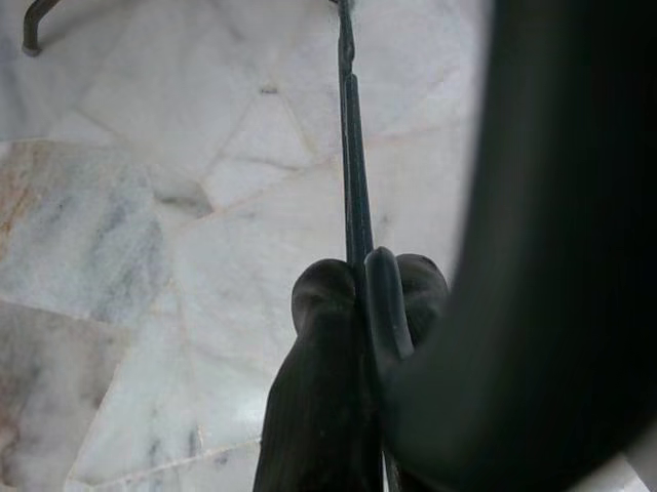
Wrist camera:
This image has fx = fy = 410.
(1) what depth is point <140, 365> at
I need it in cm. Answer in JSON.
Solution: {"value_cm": 67.4}
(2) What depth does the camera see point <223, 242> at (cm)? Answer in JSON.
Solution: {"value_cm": 65.9}
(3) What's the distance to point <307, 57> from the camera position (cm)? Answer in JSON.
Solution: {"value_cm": 64.3}
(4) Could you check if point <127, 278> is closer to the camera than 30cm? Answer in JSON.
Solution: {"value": false}
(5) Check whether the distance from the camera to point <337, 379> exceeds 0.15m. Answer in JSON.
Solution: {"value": false}
